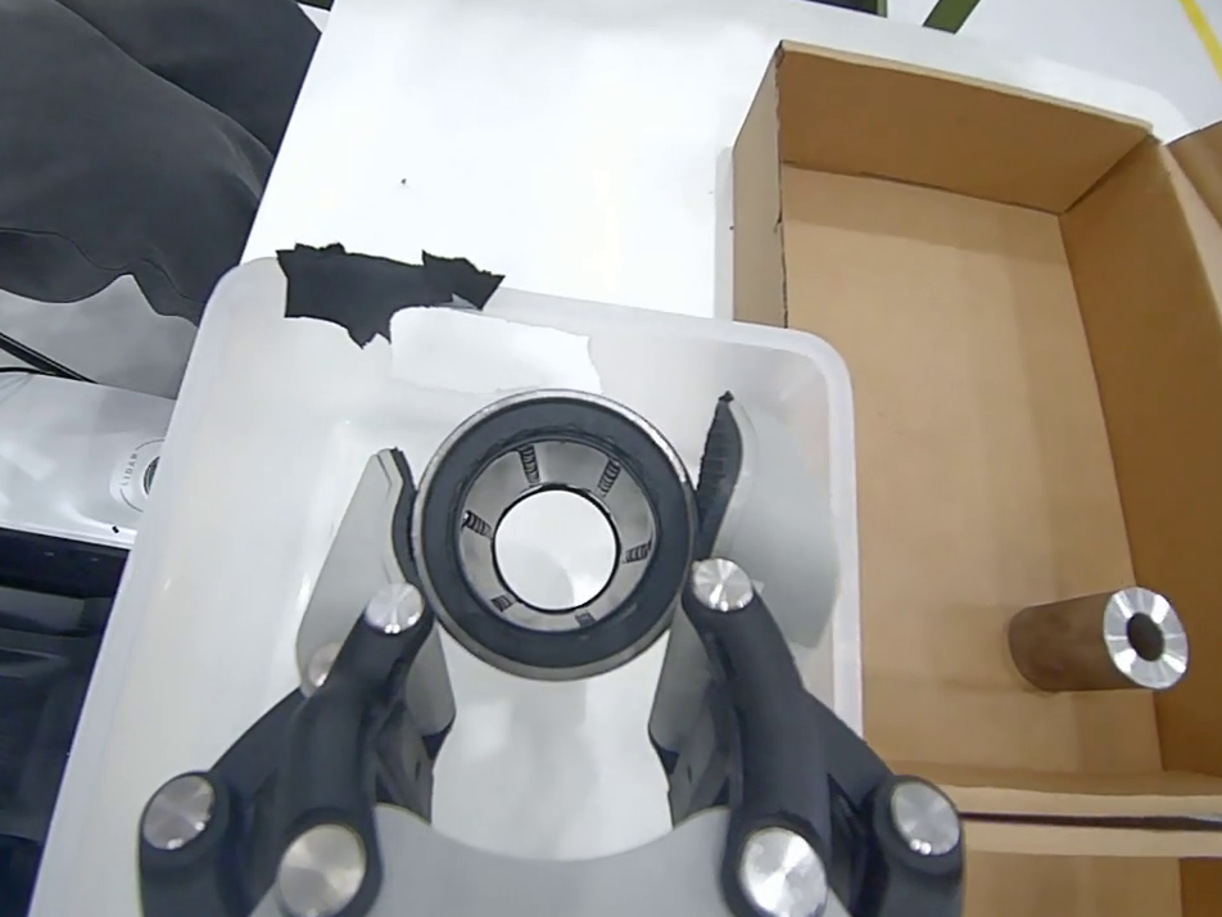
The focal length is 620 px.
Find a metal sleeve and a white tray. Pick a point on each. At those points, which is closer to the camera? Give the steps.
Metal sleeve: pixel (1101, 638), depth: about 22.1 cm
White tray: pixel (204, 416), depth: about 16.9 cm
Comparison: 16.9 < 22.1
Answer: white tray
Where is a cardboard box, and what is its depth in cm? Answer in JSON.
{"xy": [933, 337], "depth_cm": 31.7}
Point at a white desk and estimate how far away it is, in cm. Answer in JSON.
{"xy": [499, 120], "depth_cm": 33.9}
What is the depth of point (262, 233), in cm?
30.0
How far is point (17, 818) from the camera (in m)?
0.458
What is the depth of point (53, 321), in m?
0.867
